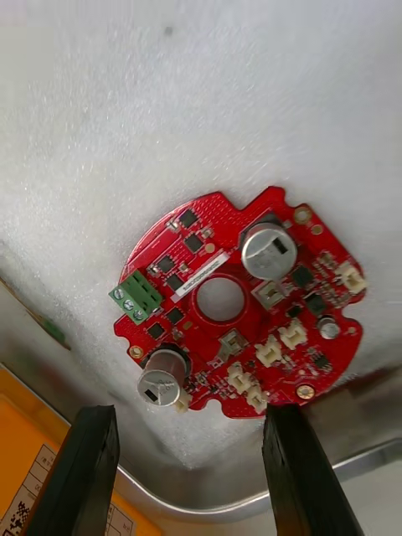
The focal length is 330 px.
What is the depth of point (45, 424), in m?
0.17
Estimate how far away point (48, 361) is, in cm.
14.8
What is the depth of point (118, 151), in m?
0.12
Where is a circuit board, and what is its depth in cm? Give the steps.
Pixel: (297, 336)
Endpoints: (163, 218), (320, 393)
Apparent span = √((320 - 163)² + (393 - 218)²) = 235 px
True span ≈ 9.2 cm
Depth = focal length × true span / apparent span = 330 × 9.2 / 235 = 12.9 cm
